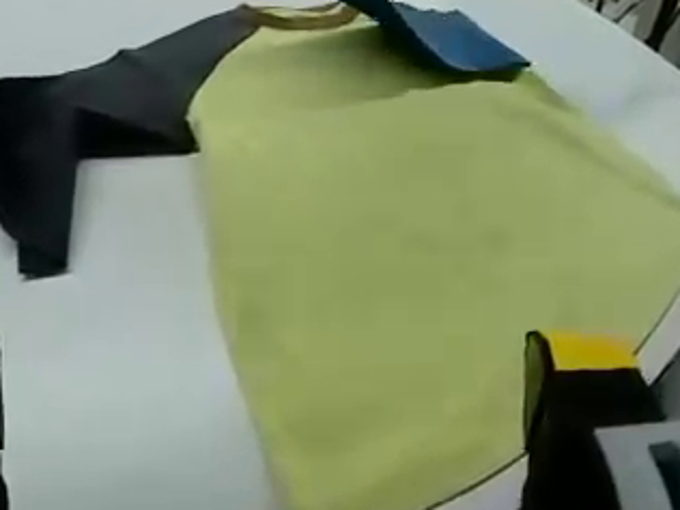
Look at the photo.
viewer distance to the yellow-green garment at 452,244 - 0.248 metres.
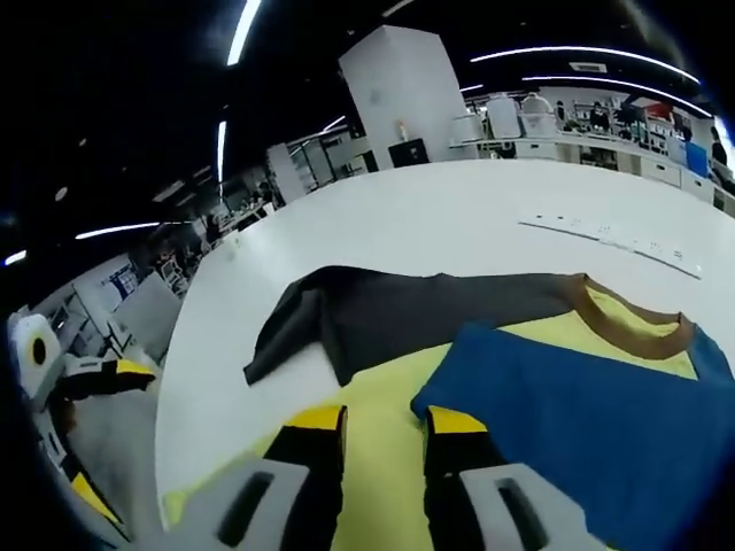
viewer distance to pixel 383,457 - 0.110 metres.
